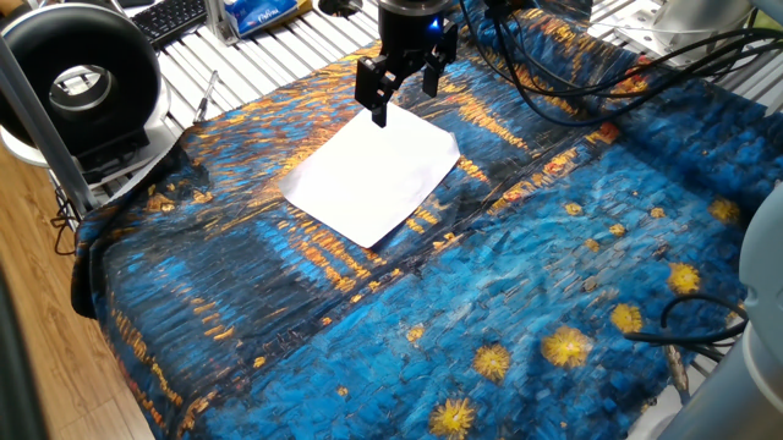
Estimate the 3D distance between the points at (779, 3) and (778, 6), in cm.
0.3
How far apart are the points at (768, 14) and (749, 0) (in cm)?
1.6
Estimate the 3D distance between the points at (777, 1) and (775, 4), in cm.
0.3
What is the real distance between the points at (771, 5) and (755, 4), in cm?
1.6
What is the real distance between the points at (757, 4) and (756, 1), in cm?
0.2
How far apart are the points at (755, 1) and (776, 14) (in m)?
0.016
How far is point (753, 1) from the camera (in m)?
0.367
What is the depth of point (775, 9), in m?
0.352
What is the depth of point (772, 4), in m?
0.351
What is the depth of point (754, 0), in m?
0.365
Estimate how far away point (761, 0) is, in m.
0.357
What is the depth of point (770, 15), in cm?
36.3
